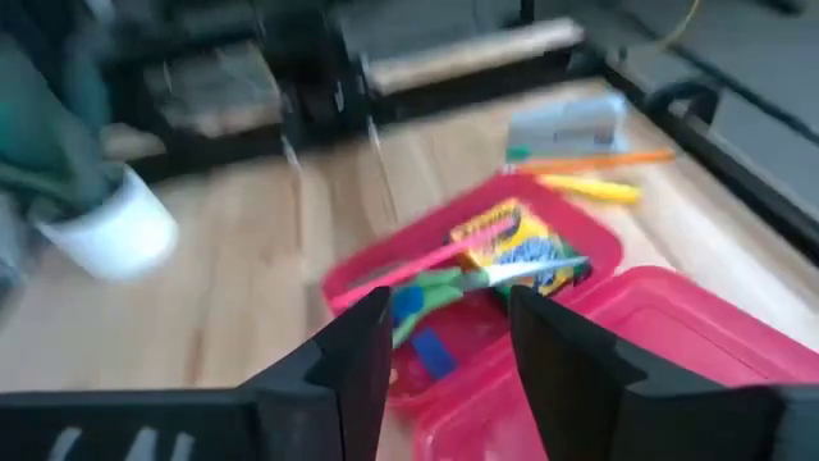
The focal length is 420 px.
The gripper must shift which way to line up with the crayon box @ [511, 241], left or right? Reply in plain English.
To reach the crayon box @ [511, 241], the hand has to go right.
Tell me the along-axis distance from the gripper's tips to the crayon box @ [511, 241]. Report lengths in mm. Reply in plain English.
The along-axis distance from the fingertips to the crayon box @ [511, 241] works out to 223 millimetres.
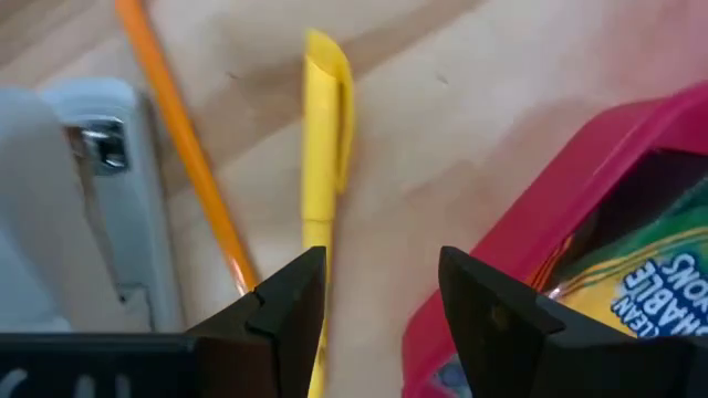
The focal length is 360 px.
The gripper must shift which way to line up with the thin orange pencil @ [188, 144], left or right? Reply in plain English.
To reach the thin orange pencil @ [188, 144], the hand has to go left.
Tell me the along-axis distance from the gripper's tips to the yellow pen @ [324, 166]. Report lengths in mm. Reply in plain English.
The along-axis distance from the fingertips to the yellow pen @ [324, 166] works out to 29 millimetres.
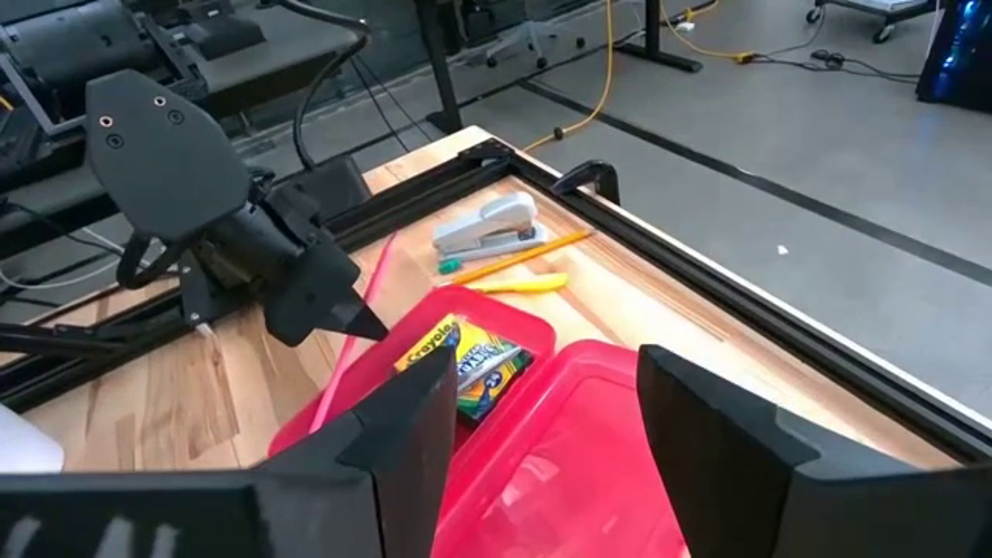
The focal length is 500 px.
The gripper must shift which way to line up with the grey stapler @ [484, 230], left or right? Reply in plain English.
To reach the grey stapler @ [484, 230], the hand has to go left.
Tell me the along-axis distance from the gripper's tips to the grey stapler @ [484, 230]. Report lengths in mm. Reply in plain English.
The along-axis distance from the fingertips to the grey stapler @ [484, 230] works out to 431 millimetres.
